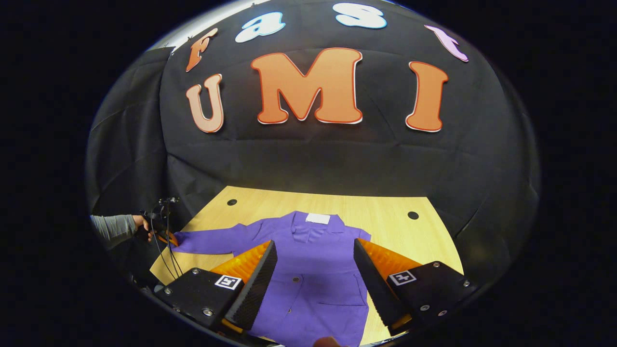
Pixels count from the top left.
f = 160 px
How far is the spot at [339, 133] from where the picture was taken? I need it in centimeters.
about 50.7 cm
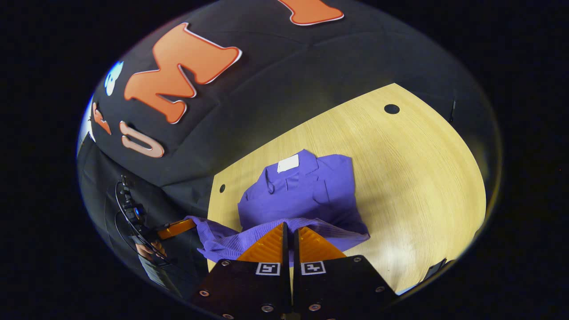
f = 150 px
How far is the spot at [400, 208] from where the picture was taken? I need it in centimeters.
about 21.8 cm
